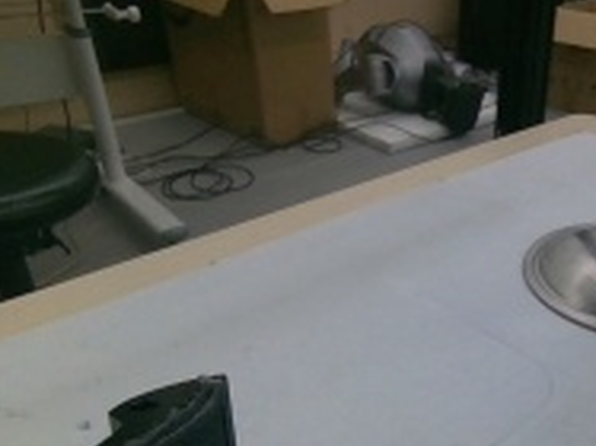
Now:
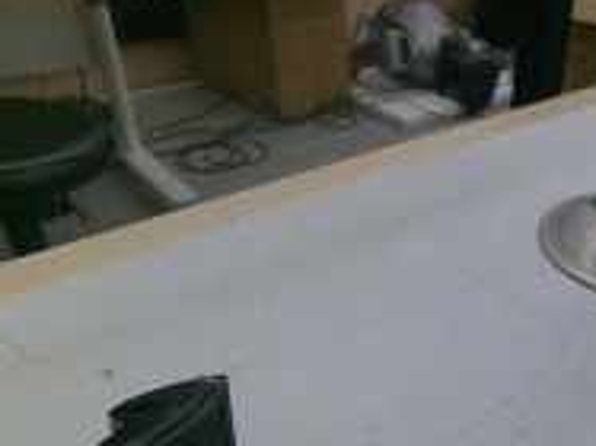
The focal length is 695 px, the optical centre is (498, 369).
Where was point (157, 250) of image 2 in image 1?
[138, 294]
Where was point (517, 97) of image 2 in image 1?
[501, 121]
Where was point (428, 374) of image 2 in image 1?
[414, 418]
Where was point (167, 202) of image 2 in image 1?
[152, 231]
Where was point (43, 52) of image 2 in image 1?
[26, 84]
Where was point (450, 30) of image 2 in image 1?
[434, 53]
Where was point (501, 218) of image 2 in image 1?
[486, 252]
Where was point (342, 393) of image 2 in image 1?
[326, 440]
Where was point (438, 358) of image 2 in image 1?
[423, 401]
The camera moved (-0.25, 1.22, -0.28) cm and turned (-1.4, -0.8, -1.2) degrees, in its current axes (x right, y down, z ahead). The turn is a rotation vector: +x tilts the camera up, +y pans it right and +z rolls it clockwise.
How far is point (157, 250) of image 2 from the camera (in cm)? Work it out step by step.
Same point in image 1: (138, 294)
Lens distortion: small
Without the rotation = (138, 294) rotated by (1.4, 0.8, 1.2) degrees = (151, 270)
Shift in y = 270 − 250 = 20 px
Pixels from centre = 270 − 369 = -99 px
Depth = (focal length × move down − pixels from centre × move ahead) / shift = (695 × 1.22 − (-99) × (-0.28)) / 20 = (847.9 − 27.72) / 20 = 820.18 / 20 = 41.0 cm
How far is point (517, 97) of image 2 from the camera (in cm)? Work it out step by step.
Same point in image 1: (501, 121)
Lens distortion: small
Without the rotation = (501, 121) rotated by (1.4, 0.8, 1.2) degrees = (516, 102)
Shift in y = 102 − 97 = 5 px, too small to triangulate
Depth by eye ≈ 155.2 cm
